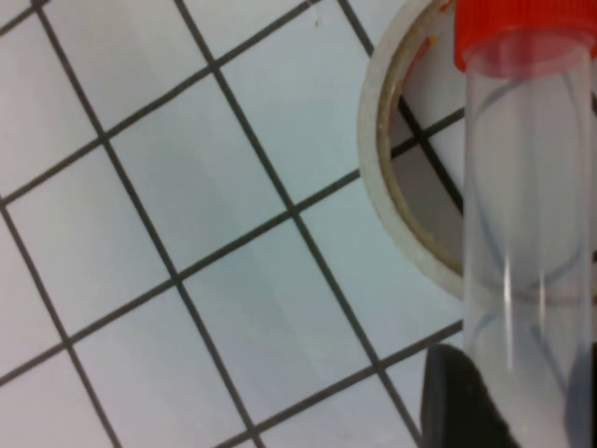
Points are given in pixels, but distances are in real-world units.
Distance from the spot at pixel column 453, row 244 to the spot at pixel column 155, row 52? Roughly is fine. around 106 mm
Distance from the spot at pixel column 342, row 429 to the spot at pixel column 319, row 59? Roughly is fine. around 106 mm
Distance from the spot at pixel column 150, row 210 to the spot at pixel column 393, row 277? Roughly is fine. around 76 mm
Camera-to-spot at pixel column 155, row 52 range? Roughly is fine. around 175 mm
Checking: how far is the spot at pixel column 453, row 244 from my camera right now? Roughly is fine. around 153 mm
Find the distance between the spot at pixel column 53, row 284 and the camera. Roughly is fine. around 182 mm
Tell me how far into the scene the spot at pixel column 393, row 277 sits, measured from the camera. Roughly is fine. around 157 mm
